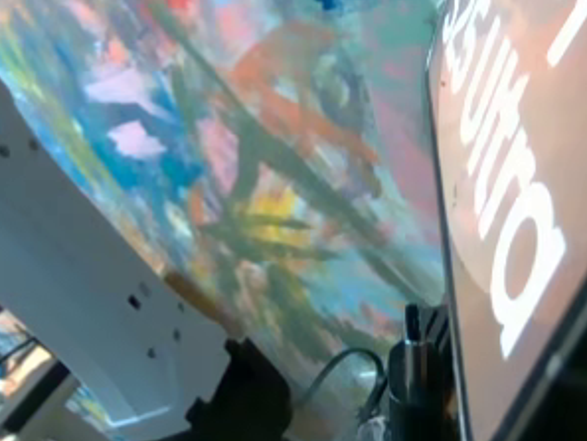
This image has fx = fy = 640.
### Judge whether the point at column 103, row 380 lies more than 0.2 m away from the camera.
yes

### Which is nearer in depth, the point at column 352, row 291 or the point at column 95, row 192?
Closer: the point at column 352, row 291

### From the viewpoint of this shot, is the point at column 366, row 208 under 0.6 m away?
no

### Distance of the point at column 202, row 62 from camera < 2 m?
yes

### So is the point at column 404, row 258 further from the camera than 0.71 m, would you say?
yes

